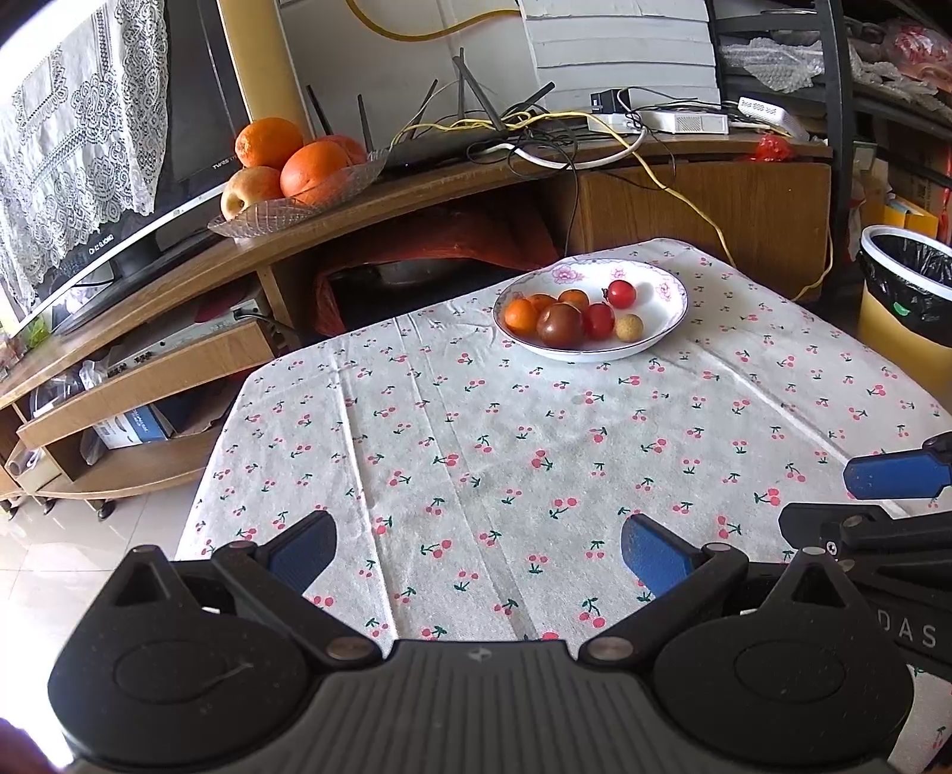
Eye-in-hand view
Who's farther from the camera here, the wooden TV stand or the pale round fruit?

Probably the wooden TV stand.

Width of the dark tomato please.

Just about 39 millimetres.

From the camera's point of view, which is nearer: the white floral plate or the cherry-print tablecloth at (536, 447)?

That would be the cherry-print tablecloth.

